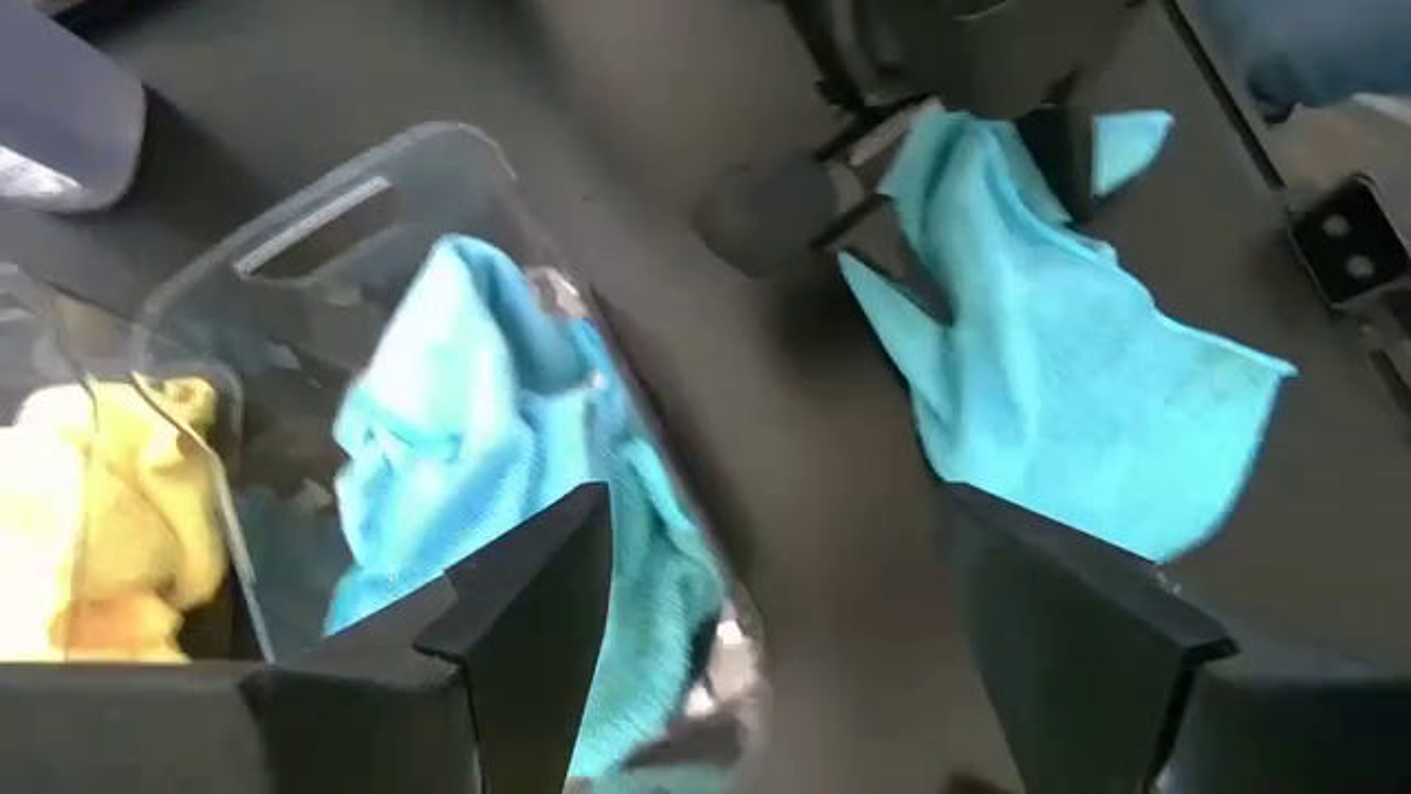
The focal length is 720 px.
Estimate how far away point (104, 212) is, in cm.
43.4
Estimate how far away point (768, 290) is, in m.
0.344
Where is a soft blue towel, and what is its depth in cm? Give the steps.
Position in the image: (1094, 406)
Edges: (938, 473), (1119, 263)
Size in pixels = √((1119 - 938)² + (473 - 263)²) = 277 px
Physical size ≈ 10.4 cm
Depth = focal length · physical size / size in pixels = 720 · 10.4 / 277 = 27.0 cm
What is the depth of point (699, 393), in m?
0.340
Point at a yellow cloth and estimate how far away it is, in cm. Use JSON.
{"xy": [111, 530], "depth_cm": 30.5}
